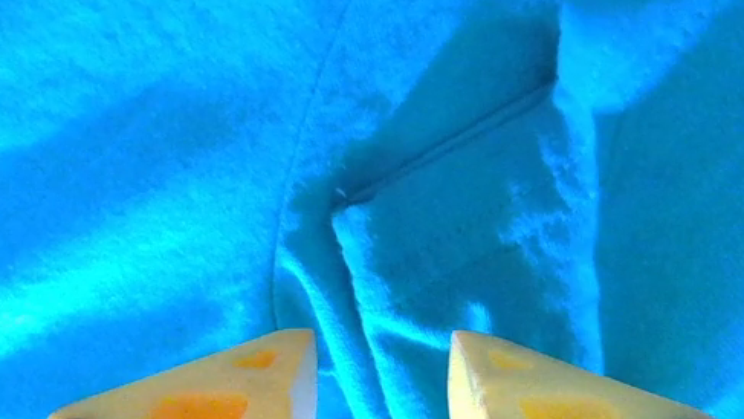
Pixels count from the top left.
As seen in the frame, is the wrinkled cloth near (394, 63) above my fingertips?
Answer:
yes
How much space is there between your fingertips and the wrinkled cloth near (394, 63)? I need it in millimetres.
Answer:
49 millimetres
